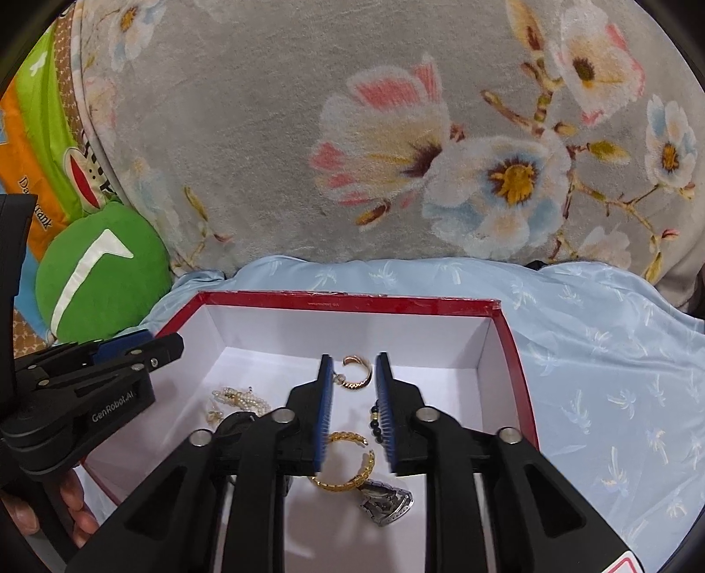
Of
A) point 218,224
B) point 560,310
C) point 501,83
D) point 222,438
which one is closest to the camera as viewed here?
point 222,438

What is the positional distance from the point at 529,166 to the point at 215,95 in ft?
1.360

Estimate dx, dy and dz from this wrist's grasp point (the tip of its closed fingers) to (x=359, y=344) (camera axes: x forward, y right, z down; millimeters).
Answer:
(146, 4, 12)

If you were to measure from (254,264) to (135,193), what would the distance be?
0.324 metres

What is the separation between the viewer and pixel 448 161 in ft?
0.948

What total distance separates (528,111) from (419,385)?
33.3 centimetres

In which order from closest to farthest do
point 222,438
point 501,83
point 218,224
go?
point 222,438
point 501,83
point 218,224

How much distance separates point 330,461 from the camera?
201mm

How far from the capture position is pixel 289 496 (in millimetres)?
176

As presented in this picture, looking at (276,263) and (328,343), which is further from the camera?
(276,263)

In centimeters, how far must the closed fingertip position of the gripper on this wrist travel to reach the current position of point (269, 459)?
7.4

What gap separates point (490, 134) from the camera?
249mm

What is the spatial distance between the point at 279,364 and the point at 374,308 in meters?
0.138

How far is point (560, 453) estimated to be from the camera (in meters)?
0.164

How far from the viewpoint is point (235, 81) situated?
9.39 inches

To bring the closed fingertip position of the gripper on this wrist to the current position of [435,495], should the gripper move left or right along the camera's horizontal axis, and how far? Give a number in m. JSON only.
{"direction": "right", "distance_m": 0.017}

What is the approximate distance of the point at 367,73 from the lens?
0.732 feet

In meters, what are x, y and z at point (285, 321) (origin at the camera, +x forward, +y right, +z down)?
(0.280, -0.072, 0.026)

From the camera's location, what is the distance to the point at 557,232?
0.321 metres

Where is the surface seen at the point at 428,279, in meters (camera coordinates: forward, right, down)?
(0.331, 0.093, -0.021)

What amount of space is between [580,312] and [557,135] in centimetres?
22.4

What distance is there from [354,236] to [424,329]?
20.1cm

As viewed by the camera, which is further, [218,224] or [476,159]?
[218,224]

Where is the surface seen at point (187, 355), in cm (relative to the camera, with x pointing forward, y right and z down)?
(26.8, -19.2, 6.9)

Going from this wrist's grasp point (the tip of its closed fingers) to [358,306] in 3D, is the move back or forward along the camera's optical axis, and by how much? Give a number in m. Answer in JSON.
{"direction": "forward", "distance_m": 0.121}

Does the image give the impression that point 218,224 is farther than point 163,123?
Yes

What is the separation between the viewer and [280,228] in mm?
406
